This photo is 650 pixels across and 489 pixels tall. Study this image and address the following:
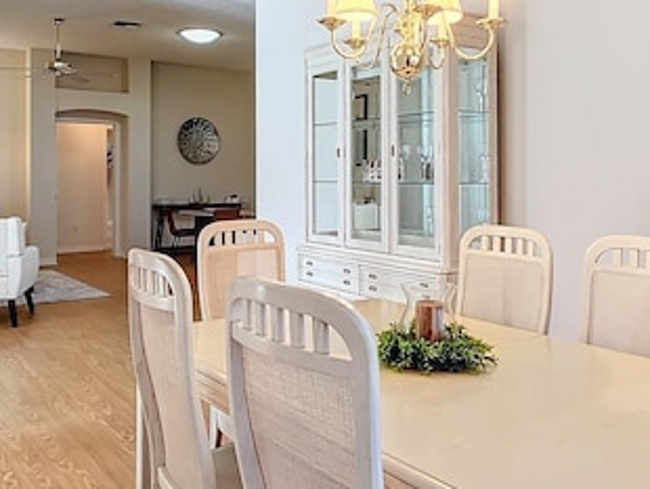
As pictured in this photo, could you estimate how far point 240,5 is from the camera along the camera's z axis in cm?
632

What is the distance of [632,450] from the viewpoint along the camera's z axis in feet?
4.34

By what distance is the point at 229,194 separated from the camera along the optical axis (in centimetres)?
1077

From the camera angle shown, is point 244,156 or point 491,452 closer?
point 491,452

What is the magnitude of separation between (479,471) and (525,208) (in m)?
2.21

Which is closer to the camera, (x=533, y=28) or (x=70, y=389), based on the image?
(x=533, y=28)

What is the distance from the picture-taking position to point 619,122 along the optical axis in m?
2.86

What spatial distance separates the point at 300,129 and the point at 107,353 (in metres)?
1.99

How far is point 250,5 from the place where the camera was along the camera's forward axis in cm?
630

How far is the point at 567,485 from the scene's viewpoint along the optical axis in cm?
118

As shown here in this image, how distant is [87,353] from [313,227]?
71.2 inches

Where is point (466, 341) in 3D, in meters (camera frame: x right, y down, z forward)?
(0.35, 0.24, 1.82)

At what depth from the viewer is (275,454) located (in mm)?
1267

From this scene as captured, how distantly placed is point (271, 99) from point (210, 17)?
2309mm

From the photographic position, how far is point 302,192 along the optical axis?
4.67 m

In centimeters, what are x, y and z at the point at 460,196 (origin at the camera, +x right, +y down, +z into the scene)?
(63, -23, 328)

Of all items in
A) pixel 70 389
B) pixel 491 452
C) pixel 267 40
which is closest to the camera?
pixel 491 452

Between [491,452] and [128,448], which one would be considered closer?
[491,452]

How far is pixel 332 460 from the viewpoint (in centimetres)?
113

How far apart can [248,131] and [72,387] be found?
24.1ft

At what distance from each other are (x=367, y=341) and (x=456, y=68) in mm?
2439

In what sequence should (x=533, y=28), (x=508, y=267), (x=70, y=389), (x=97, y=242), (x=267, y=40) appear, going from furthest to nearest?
(x=97, y=242)
(x=267, y=40)
(x=70, y=389)
(x=533, y=28)
(x=508, y=267)

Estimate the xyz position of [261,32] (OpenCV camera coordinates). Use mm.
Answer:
(-487, -1613, 5159)
